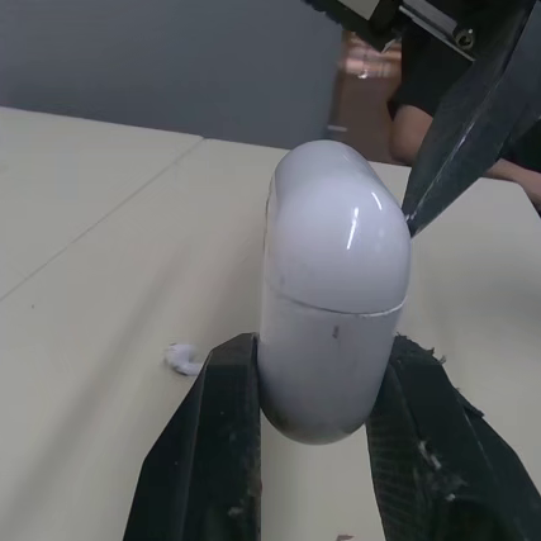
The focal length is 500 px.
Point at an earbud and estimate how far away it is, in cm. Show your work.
Position in the image: (183, 359)
Endpoints: (183, 343), (183, 375)
Size in pixels = 375 - 343 = 32 px
Real size ≈ 1.8 cm
Distance = focal length · real size / size in pixels = 500 · 1.8 / 32 = 28.1 cm
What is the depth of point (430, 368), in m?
0.074
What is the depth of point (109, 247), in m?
0.374
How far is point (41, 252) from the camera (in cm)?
36.1
